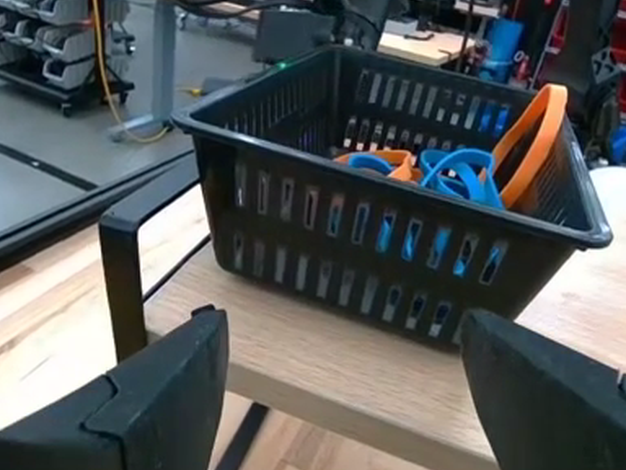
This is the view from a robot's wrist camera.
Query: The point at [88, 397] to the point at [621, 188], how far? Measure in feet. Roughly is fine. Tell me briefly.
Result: The point at [88, 397] and the point at [621, 188] are 1 ft apart.
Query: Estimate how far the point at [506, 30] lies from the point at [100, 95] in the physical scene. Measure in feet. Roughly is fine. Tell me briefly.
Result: Between the point at [100, 95] and the point at [506, 30], the distance is 9 ft.
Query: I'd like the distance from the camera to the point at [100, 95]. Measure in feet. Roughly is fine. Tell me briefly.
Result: Along the camera's viewing axis, the point at [100, 95] is 10 ft out.
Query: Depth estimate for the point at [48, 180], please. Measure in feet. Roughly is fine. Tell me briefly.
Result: The point at [48, 180] lies at roughly 7 ft from the camera.
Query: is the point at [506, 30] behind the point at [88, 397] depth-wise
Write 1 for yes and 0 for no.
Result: 1
